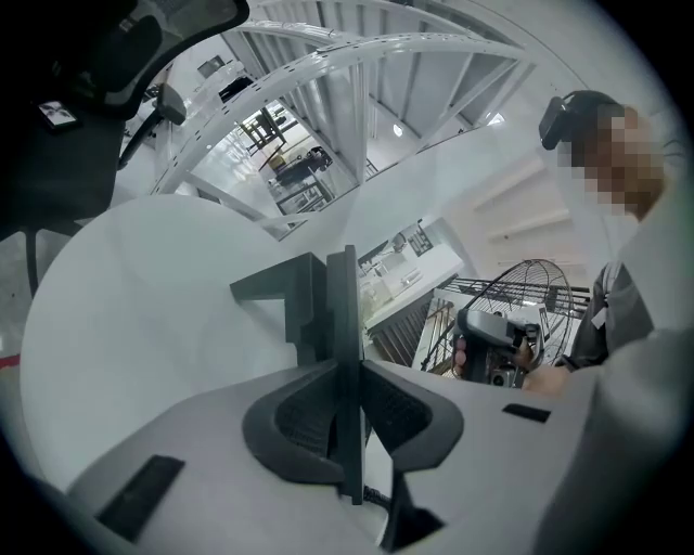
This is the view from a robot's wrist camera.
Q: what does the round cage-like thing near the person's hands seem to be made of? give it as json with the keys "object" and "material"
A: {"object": "round cage-like thing", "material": "metal wire"}
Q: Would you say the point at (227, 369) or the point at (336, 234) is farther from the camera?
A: The point at (336, 234)
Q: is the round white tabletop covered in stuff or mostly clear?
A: the round white tabletop is mostly clear.
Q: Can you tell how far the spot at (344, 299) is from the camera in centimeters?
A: Approx. 10.8 centimeters
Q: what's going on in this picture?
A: a fisheye view past a dark gripper shows a person in a dark cap holding a device, with a white round table, an office chair and white metal framework around them.
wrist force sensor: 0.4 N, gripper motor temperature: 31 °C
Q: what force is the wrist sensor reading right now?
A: the wrist force sensor reads 0.4 N.
